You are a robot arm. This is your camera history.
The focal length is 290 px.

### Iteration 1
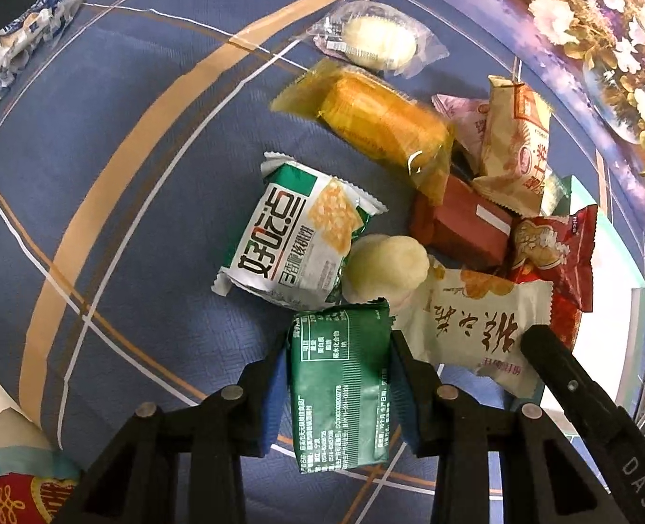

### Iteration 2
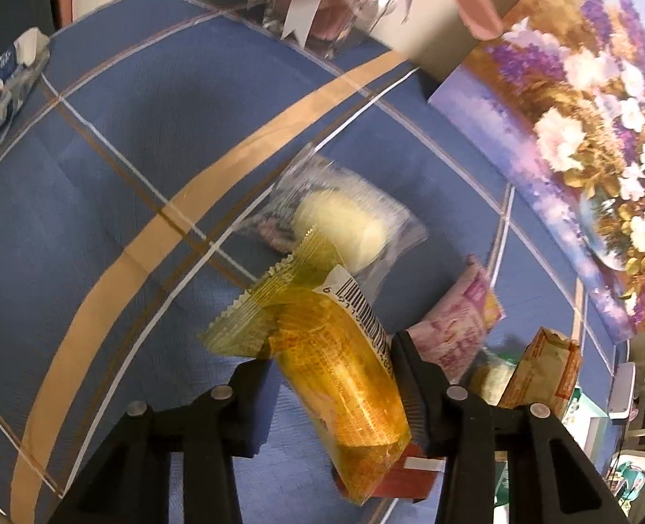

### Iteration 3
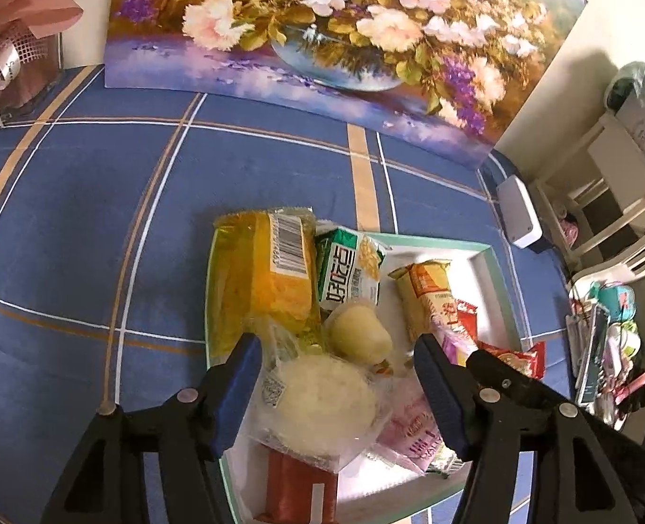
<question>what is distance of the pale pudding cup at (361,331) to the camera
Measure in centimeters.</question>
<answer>Roughly 18.7cm</answer>
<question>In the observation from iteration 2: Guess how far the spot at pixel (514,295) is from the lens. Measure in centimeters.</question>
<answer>Roughly 25.3cm</answer>
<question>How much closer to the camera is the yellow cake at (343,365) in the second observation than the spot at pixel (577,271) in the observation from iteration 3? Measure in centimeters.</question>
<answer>35.8cm</answer>
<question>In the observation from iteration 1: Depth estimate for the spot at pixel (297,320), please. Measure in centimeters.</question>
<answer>Roughly 10.8cm</answer>
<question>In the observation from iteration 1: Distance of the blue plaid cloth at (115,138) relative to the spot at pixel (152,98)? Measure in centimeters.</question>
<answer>Roughly 3.8cm</answer>
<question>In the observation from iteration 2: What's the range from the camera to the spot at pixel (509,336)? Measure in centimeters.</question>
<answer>Roughly 23.4cm</answer>
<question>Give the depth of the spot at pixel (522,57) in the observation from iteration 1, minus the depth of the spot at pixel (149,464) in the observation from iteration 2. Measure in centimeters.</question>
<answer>21.6cm</answer>
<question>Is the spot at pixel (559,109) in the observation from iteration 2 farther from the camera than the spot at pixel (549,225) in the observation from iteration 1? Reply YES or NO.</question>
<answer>YES</answer>
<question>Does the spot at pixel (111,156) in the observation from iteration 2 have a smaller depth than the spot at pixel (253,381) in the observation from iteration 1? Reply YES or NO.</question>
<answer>NO</answer>
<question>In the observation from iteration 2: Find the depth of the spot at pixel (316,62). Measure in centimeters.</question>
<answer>Roughly 26.5cm</answer>
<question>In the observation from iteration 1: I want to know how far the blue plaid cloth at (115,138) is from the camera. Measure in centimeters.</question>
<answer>Roughly 14.2cm</answer>
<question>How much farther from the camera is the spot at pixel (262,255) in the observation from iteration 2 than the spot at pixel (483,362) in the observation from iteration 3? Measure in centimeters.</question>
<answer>3.8cm</answer>
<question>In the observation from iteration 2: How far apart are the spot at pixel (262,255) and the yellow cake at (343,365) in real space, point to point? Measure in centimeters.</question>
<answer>Roughly 10.6cm</answer>
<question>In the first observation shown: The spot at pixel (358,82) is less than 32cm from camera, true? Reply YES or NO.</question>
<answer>YES</answer>
